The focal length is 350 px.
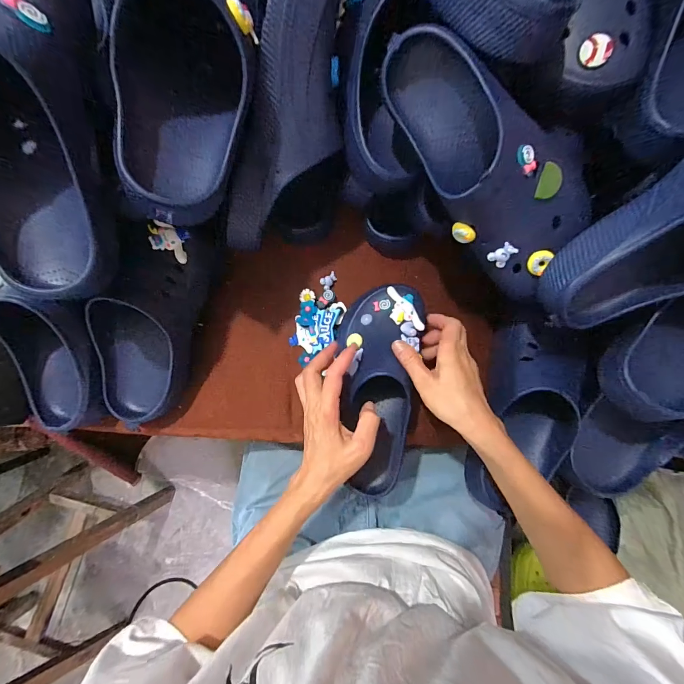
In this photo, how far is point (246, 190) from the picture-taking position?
0.372 m

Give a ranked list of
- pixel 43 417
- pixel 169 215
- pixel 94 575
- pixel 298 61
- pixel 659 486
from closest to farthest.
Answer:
pixel 169 215
pixel 298 61
pixel 43 417
pixel 659 486
pixel 94 575

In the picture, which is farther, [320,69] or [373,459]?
[373,459]

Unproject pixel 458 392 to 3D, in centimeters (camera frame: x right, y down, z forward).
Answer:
(11.6, 5.1, 34.5)

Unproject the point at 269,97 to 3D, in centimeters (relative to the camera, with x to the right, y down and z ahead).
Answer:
(-6.9, -23.5, 33.2)

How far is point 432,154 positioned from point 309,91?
0.451 ft

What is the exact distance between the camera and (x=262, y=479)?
0.555m

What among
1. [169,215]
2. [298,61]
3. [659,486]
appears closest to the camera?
[169,215]

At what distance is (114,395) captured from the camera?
0.421 m

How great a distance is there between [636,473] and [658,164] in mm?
349

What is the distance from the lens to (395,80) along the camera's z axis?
13.25 inches

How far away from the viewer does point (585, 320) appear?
35.6 centimetres

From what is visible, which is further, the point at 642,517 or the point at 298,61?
the point at 642,517

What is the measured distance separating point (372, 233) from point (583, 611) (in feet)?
1.509

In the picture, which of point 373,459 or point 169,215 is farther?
point 373,459

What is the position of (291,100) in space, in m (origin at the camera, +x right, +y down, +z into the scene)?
(-0.049, -0.234, 0.334)

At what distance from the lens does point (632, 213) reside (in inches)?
11.49

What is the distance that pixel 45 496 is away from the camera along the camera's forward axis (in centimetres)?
87.1

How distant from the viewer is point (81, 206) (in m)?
0.275

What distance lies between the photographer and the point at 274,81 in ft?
1.072

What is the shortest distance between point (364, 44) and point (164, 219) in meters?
0.267

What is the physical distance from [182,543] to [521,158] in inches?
49.64

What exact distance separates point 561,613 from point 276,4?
0.602 m
